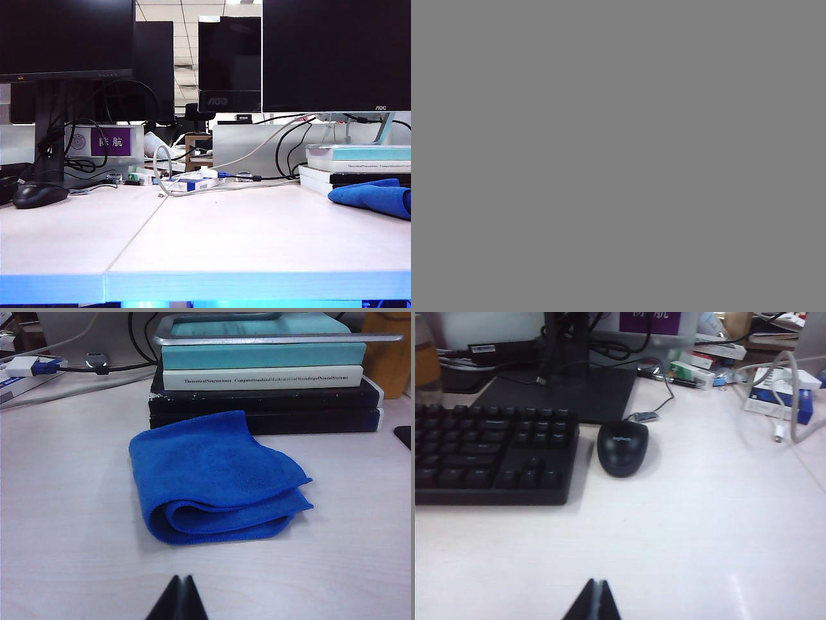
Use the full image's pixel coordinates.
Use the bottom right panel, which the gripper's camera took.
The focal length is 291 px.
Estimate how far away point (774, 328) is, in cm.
60.8
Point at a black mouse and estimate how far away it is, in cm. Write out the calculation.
Location: (623, 445)
Edge pixels: (596, 448), (647, 448)
Span in pixels = 647 − 596 = 51 px
Actual span ≈ 5.8 cm
Distance from the camera = focal length × actual span / span in pixels = 291 × 5.8 / 51 = 33.1 cm
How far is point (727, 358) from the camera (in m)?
0.627
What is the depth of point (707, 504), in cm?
30.3
